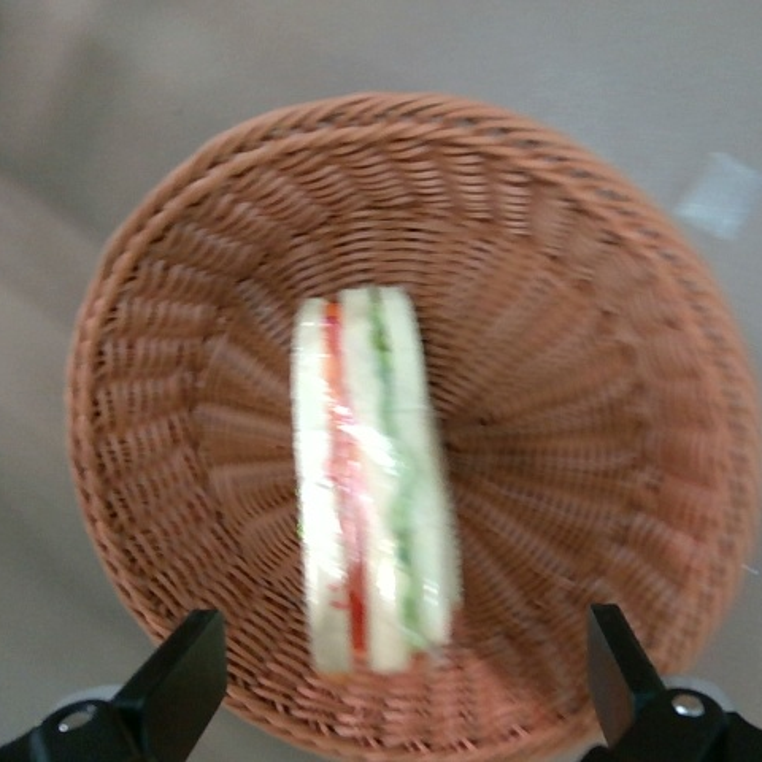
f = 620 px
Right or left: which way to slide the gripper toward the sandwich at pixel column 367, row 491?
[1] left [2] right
[1] left
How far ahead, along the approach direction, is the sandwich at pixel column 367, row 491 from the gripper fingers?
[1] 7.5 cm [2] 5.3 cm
[2] 5.3 cm
